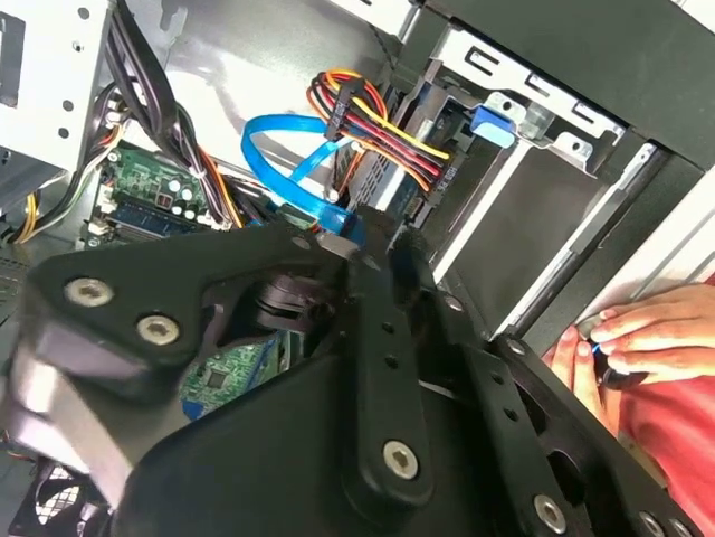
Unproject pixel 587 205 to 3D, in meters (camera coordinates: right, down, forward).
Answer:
(0.108, -0.028, 0.205)

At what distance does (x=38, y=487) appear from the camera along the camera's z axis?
318mm

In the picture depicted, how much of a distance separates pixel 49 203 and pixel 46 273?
0.31 metres

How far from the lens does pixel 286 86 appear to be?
30.7cm

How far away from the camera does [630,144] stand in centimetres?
17.1

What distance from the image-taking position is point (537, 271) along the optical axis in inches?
8.08

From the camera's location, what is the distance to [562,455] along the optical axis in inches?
3.82

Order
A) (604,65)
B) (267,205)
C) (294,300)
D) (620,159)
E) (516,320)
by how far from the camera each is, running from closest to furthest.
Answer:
(294,300), (604,65), (620,159), (516,320), (267,205)

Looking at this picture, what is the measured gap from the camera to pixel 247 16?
11.09 inches

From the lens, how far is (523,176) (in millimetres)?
277

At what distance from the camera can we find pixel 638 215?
182 mm

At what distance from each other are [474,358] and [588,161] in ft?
0.43

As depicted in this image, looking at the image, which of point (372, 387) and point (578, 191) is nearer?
point (372, 387)

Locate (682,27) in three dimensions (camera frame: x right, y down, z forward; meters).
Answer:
(0.109, -0.080, 0.146)

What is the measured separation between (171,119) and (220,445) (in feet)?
0.61

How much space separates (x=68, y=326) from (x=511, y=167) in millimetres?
172

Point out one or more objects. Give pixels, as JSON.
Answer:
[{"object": "blue data cable", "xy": [268, 173]}]

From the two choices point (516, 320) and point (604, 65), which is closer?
point (604, 65)
